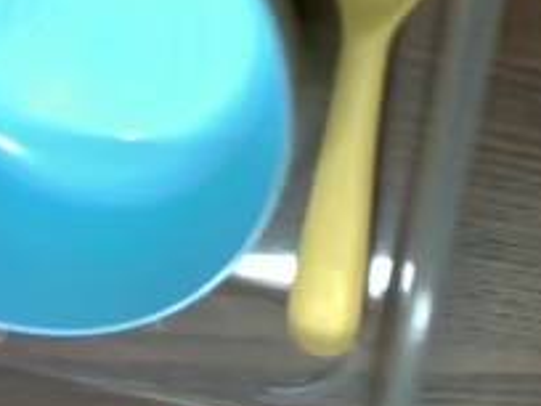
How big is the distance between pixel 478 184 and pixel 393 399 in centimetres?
8.2

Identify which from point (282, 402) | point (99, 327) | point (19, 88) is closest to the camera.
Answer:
point (99, 327)

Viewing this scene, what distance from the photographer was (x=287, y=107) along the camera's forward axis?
18.2 centimetres

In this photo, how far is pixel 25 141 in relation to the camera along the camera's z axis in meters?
0.241

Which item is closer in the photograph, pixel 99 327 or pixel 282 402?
pixel 99 327

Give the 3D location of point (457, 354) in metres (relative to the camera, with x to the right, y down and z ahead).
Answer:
(0.058, 0.046, 0.263)

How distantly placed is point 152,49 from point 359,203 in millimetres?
67

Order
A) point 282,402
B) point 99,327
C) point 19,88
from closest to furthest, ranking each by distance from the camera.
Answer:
point 99,327 → point 19,88 → point 282,402

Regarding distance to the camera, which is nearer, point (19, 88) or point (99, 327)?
point (99, 327)

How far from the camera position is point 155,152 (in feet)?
0.763

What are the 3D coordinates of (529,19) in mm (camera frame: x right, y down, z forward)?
(66, -47, 211)

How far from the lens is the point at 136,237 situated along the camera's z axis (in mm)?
226

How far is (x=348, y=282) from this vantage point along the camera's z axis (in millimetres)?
247

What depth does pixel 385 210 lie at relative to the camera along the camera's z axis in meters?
0.247

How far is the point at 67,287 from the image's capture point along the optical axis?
0.725 ft

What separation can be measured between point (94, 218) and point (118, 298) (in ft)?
0.099

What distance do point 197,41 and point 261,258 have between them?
7.7 centimetres

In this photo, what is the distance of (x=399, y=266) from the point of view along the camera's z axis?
0.833ft

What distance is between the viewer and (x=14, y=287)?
0.725 feet

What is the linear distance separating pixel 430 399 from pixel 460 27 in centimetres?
12.1

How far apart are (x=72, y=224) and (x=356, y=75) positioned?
0.084 m

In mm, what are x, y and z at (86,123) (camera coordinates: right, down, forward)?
(-47, -21, 236)
